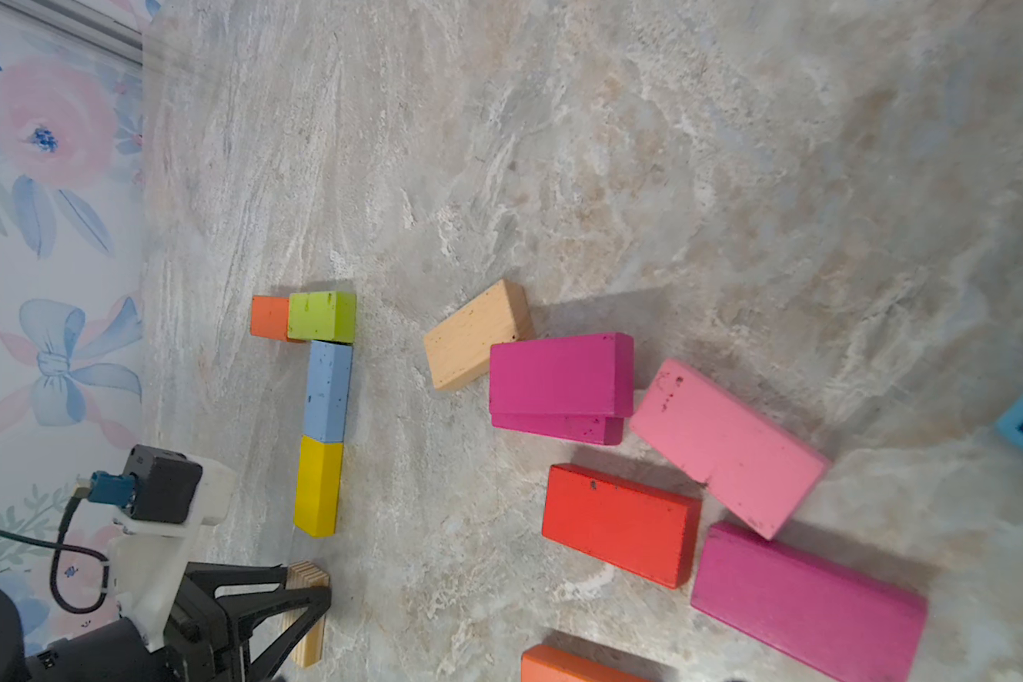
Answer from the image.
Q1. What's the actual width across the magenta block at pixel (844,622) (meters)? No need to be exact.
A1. 0.03 meters

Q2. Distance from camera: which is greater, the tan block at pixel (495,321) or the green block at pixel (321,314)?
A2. The green block

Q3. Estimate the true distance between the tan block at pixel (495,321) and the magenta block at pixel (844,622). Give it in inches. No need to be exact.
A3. 7 inches

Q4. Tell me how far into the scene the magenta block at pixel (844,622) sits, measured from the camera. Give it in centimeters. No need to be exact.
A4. 15 centimeters

